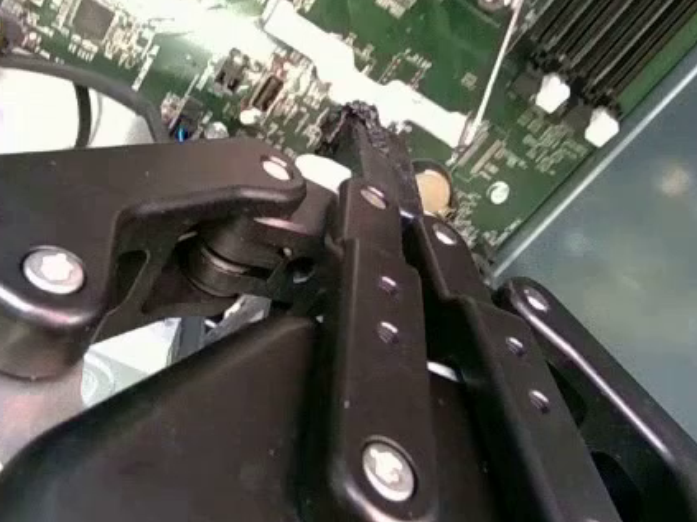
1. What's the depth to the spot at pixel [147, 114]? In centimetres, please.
19.6cm
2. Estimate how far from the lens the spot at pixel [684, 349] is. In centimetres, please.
16.0cm
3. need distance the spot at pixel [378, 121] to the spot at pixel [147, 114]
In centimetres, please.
7.9cm
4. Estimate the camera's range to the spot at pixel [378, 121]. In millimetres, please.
161mm
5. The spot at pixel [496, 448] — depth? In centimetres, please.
8.6cm
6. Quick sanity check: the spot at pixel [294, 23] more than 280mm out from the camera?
No
